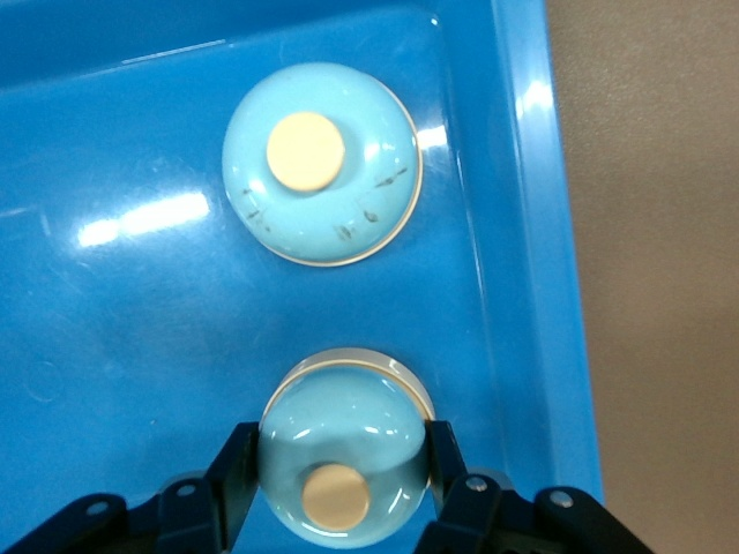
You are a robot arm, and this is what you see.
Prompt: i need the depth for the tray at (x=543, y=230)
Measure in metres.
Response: 0.123

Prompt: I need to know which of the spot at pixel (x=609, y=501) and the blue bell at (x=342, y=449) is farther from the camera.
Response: spot at pixel (x=609, y=501)

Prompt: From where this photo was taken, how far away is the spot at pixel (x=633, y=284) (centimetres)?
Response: 15.5

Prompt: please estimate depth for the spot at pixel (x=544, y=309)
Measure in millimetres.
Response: 126

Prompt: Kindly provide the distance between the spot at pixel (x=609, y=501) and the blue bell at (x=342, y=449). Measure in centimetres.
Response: 11.0

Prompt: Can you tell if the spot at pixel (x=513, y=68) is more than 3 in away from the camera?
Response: yes

